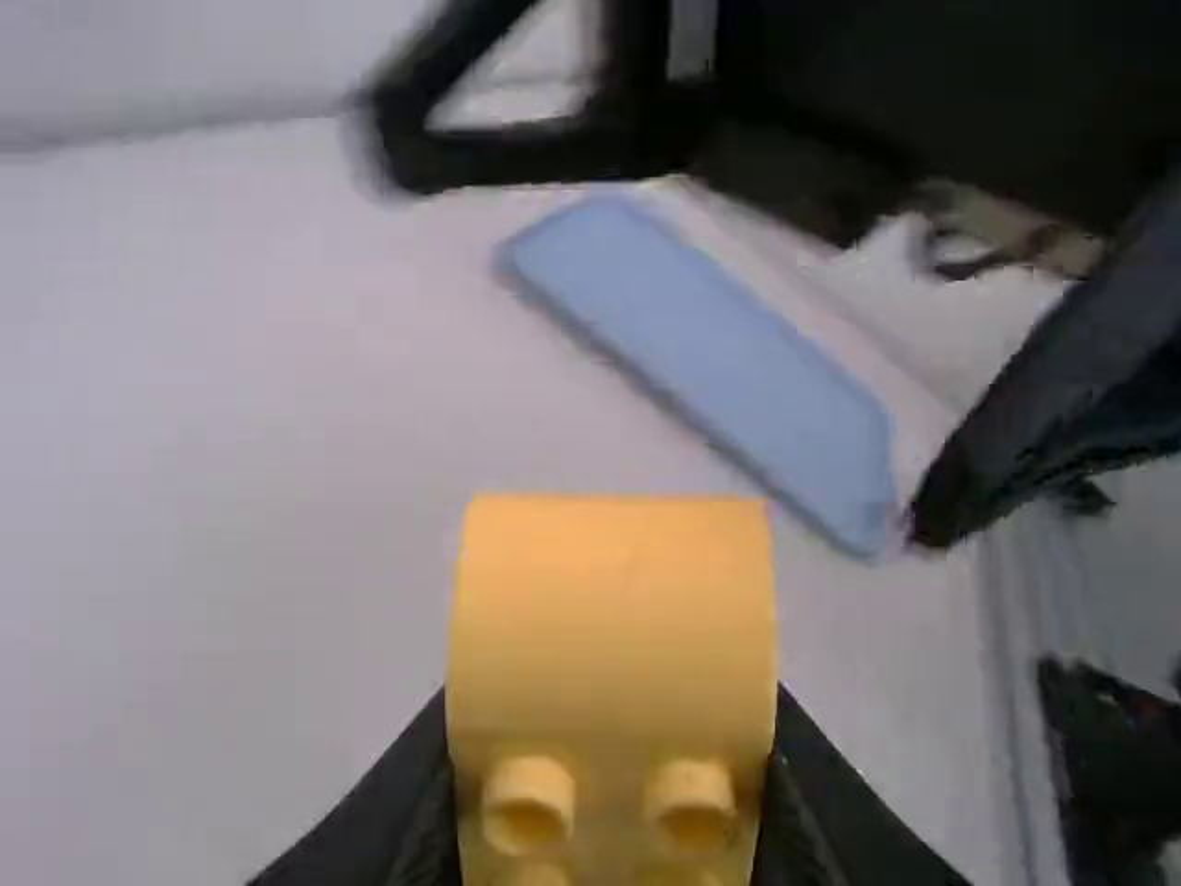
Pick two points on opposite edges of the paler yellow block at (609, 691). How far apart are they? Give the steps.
True span ≈ 3.3 cm
Edges: (447, 691), (774, 691)
Apparent span = 774 - 447 = 327 px
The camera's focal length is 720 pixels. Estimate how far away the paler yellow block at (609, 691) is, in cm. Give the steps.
Depth = focal length * true span / apparent span = 720 * 3.3 / 327 = 7.3 cm
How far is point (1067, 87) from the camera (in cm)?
10.3
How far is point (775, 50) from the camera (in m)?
0.128
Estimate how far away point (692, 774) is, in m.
0.072
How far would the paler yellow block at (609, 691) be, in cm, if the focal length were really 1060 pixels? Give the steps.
Depth = focal length * true span / apparent span = 1060 * 3.3 / 327 = 10.7 cm
